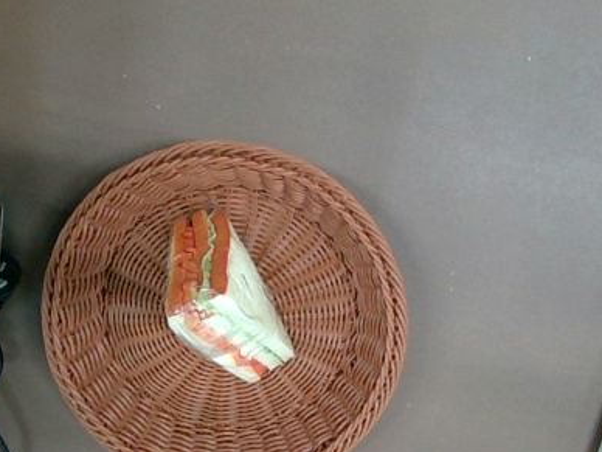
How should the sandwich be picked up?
Gently, without squeezing it.
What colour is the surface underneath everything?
Grey.
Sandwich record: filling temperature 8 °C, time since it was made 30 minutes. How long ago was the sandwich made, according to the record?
30 minutes.
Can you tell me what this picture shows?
A wedge-shaped sandwich lies in a round woven basket on a plain grey surface, with some dark objects at the left edge.
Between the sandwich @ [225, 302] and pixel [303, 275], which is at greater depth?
Pixel [303, 275].
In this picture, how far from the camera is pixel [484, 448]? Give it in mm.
548 mm.
